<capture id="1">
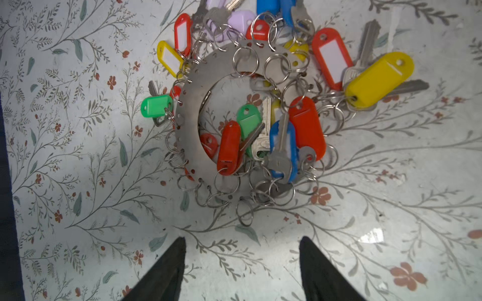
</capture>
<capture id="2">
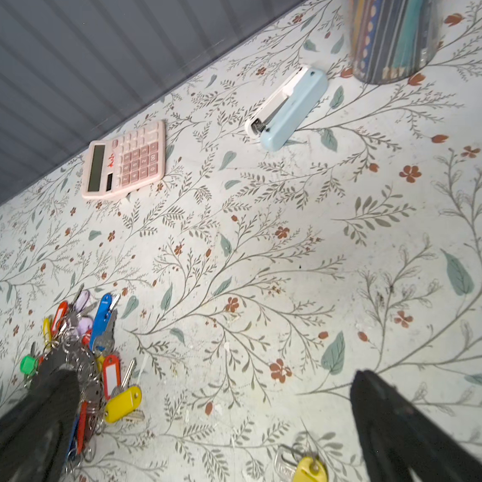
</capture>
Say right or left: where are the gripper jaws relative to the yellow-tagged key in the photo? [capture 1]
Left.
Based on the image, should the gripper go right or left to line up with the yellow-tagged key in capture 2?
Left.
